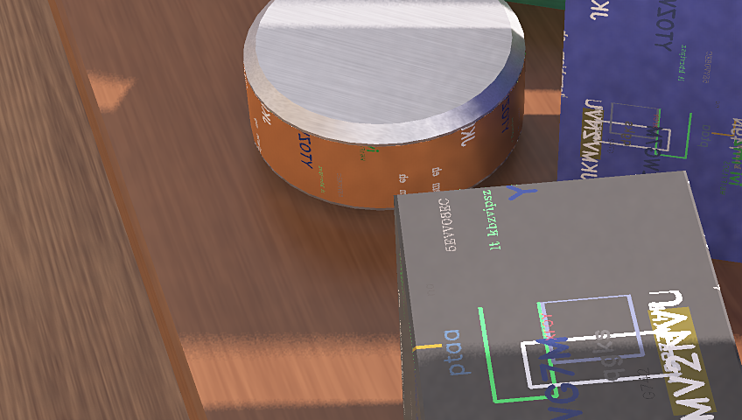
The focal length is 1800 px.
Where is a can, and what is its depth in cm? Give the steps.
Position in the image: (384, 94)
Edges: (248, 105), (523, 105)
Size in pixels = 523 - 248 = 275 px
True size ≈ 8.2 cm
Distance from the camera = focal length × true size / size in pixels = 1800 × 8.2 / 275 = 53.7 cm
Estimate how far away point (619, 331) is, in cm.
38.8
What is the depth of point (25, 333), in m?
1.371
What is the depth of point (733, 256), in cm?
51.4
